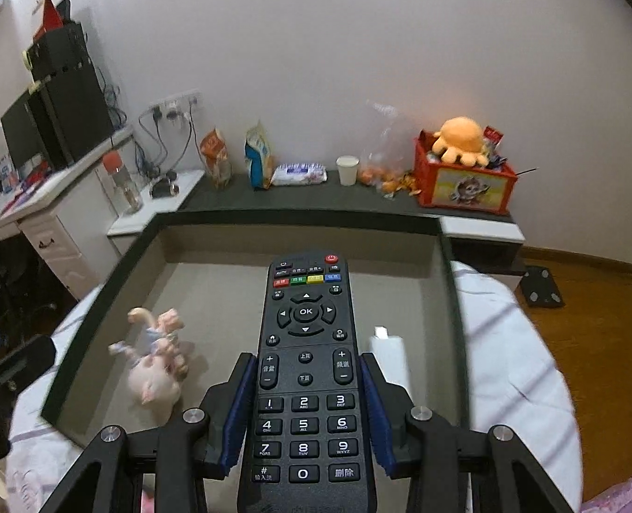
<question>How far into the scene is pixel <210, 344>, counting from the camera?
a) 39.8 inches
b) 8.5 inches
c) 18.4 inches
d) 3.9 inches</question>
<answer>b</answer>
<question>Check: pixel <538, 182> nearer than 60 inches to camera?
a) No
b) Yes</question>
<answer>b</answer>
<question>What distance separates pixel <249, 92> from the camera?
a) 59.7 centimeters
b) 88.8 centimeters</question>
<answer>b</answer>
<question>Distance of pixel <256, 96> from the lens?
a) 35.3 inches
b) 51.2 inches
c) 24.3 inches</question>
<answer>a</answer>
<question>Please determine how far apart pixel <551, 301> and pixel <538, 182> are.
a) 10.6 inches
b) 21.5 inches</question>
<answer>b</answer>
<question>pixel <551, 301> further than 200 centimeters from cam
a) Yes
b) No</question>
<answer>b</answer>
